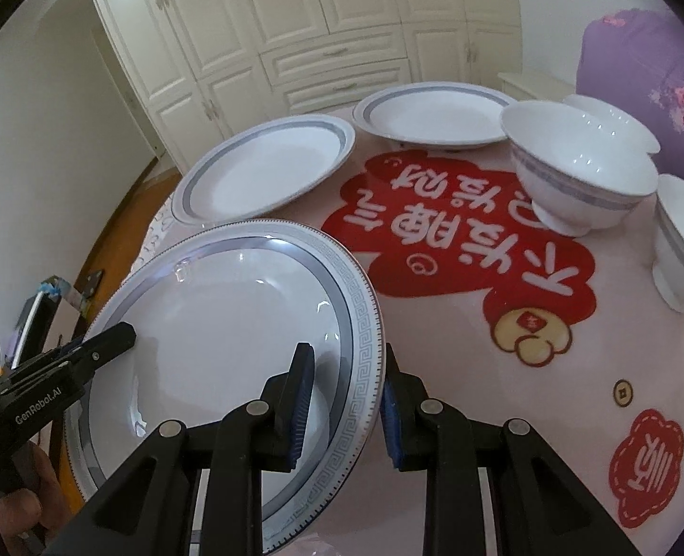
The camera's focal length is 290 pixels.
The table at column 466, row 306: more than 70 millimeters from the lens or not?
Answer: Yes
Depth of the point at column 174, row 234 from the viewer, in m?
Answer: 0.280 meters
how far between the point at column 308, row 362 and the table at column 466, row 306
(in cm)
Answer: 9.8 centimeters
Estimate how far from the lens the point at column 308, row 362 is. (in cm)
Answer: 10.3 centimeters
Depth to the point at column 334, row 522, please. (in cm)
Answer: 9.9 centimeters
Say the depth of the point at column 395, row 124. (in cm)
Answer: 30.7 centimeters
